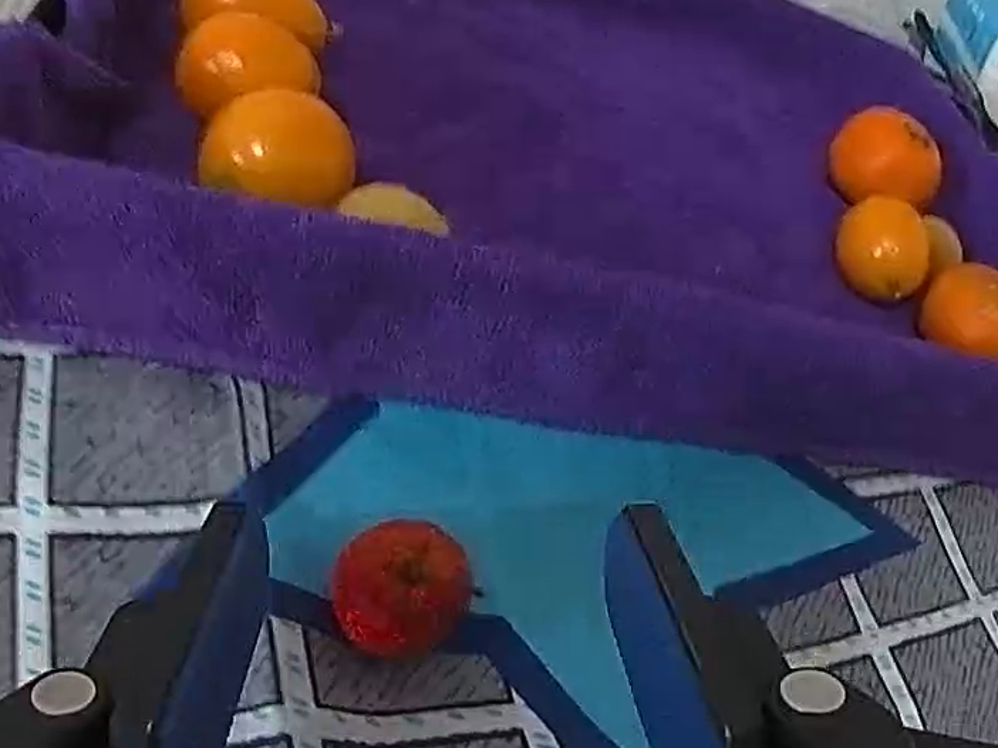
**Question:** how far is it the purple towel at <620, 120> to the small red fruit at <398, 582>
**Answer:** 18.9 centimetres.

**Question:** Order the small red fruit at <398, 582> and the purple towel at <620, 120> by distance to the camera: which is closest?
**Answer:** The small red fruit.

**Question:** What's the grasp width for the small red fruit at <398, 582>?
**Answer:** 2.3 centimetres.

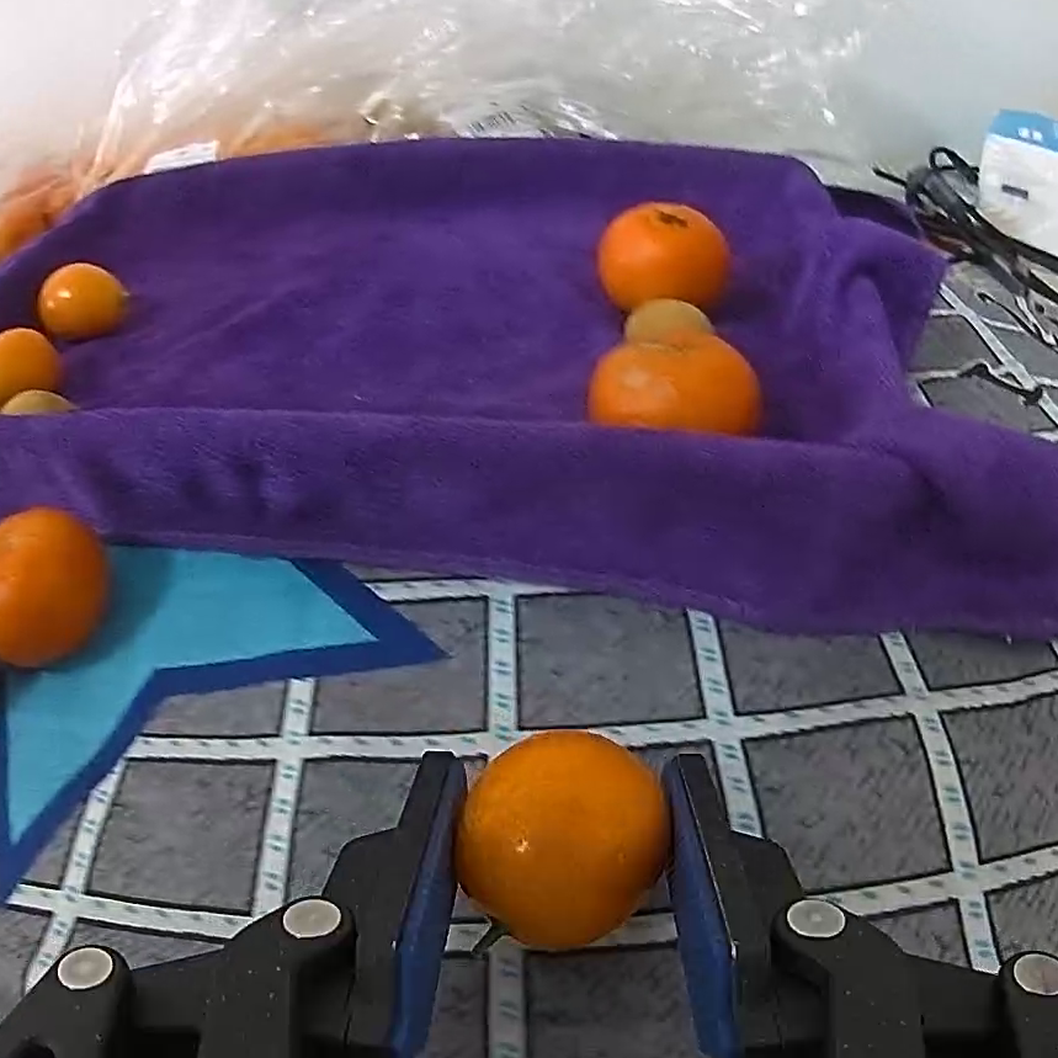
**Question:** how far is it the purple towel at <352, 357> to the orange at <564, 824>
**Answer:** 17.5 centimetres.

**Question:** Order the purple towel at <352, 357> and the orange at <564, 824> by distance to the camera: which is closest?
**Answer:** The orange.

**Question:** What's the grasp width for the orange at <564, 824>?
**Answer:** 2.8 centimetres.

